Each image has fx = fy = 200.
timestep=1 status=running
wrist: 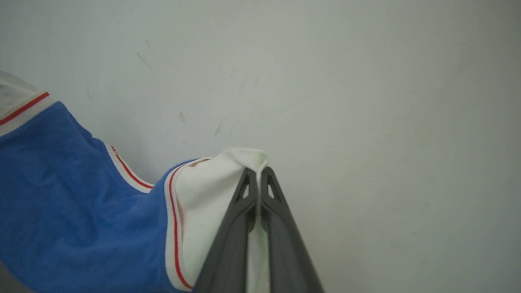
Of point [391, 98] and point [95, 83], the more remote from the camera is point [95, 83].
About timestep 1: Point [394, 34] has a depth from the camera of twenty centimetres.
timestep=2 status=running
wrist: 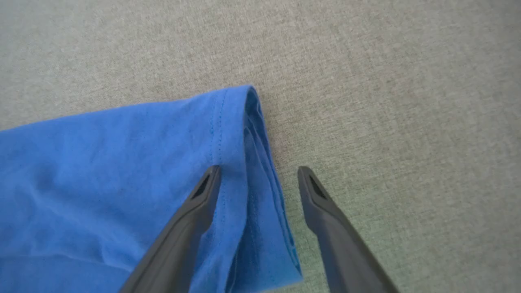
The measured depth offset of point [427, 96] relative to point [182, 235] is five centimetres.
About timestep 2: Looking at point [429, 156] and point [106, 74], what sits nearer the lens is point [429, 156].
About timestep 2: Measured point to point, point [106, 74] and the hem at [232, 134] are twelve centimetres apart.
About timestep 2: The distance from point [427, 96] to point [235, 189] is thirteen centimetres.
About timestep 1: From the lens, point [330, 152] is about twenty-five centimetres away.
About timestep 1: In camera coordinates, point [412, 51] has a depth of twenty centimetres.
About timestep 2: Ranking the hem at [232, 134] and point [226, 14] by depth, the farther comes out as point [226, 14].
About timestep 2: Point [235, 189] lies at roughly eleven centimetres from the camera.
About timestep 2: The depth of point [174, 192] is eleven centimetres.
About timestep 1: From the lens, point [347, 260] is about twenty-eight centimetres away.
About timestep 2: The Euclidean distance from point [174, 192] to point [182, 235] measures five centimetres.
